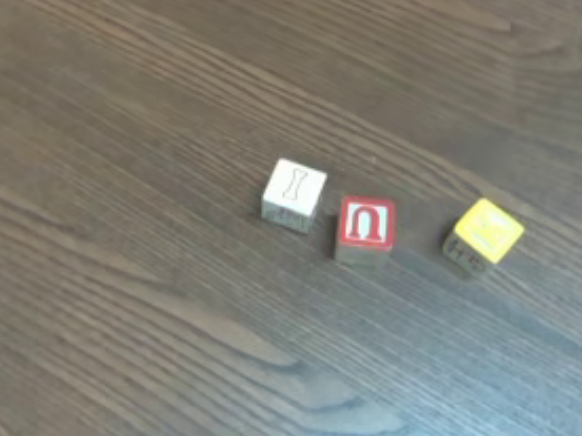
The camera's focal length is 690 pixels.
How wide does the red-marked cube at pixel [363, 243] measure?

Probably around 0.03 metres.

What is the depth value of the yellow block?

That's 0.39 metres.

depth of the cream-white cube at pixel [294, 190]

That's 0.40 metres.

